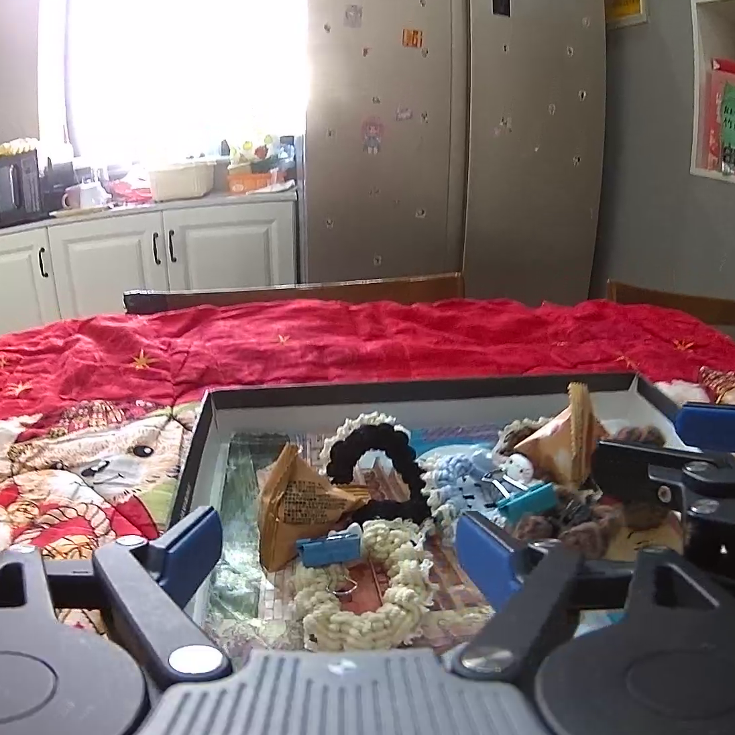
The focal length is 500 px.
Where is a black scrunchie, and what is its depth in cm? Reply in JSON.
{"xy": [383, 466], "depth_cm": 27.2}
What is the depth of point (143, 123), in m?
1.767
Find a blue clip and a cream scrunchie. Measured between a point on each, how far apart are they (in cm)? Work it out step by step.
Blue clip: at (330, 548), depth ≈ 20.5 cm
Cream scrunchie: at (391, 600), depth ≈ 19.3 cm
Offset in the image plane ≈ 3.2 cm
Depth offset = 20.5 - 19.3 = 1.2 cm
Total distance = √(offset in the image plane² + depth offset²) = √(3.2² + 1.2²) = 3.4 cm
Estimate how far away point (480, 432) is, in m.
0.324
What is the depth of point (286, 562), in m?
0.224
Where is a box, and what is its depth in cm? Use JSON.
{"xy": [417, 393], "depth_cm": 32.7}
